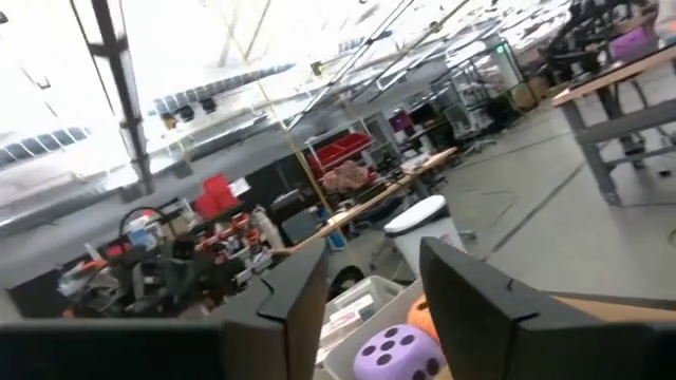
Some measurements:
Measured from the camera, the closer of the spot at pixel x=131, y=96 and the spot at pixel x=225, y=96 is the spot at pixel x=131, y=96.
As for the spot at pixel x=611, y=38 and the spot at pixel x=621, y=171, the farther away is the spot at pixel x=621, y=171.
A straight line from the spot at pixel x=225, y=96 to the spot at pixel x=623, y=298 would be 4.46 metres long.
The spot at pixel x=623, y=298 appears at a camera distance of 1.53 metres.
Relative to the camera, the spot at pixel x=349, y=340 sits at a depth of 0.42 metres.
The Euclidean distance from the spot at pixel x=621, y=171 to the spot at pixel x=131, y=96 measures 3.94 metres.
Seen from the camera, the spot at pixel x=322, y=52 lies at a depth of 4.93 metres.
